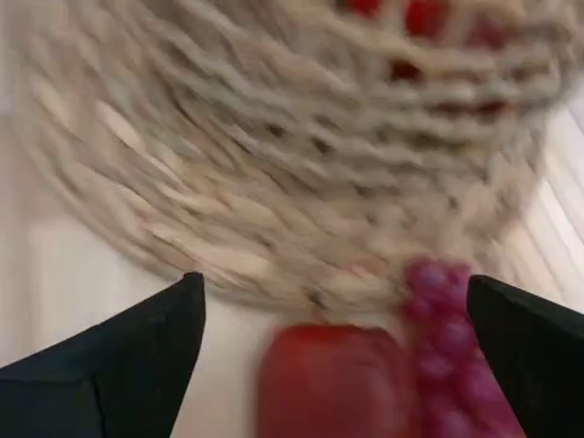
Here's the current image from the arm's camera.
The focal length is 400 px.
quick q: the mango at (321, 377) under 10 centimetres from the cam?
No.
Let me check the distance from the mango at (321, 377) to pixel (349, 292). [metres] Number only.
0.073
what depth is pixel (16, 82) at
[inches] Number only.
9.2
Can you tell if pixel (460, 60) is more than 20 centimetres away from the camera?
No.
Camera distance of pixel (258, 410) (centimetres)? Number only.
15.6
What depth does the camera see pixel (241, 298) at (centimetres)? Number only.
20.9
